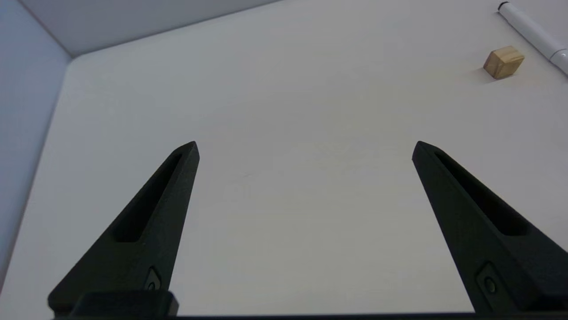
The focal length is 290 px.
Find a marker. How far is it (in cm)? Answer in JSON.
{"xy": [551, 48], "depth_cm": 35.1}
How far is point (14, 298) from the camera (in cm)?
28.3
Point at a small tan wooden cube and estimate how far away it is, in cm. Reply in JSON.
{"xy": [506, 58], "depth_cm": 33.2}
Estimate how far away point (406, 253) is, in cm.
25.5
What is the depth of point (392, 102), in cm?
35.1
